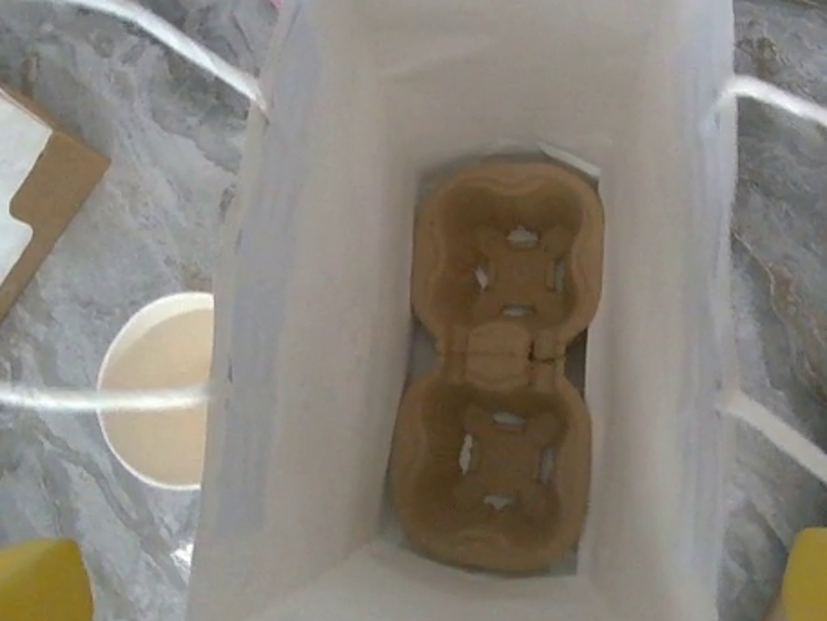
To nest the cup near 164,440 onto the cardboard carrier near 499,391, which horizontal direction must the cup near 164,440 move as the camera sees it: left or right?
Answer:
right
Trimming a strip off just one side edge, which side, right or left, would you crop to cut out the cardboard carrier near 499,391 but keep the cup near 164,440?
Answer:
right
